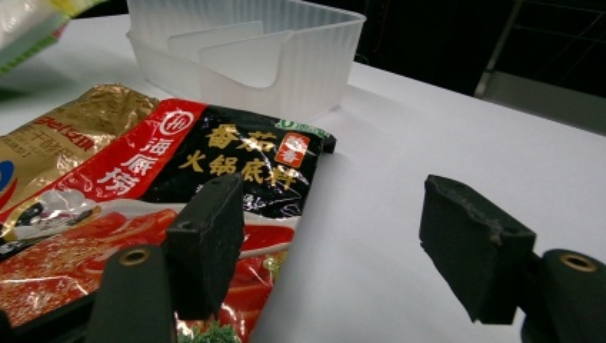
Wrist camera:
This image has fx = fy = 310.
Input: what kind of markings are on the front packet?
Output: it has gold chinese characters on black, plus white ones on a red band.
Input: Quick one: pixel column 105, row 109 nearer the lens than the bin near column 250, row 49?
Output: yes
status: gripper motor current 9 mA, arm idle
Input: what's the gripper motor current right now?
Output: 9 mA
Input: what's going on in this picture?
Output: a black two-jawed gripper is open over a white table, with shiny food packets on the left and a clear plastic bin behind them.
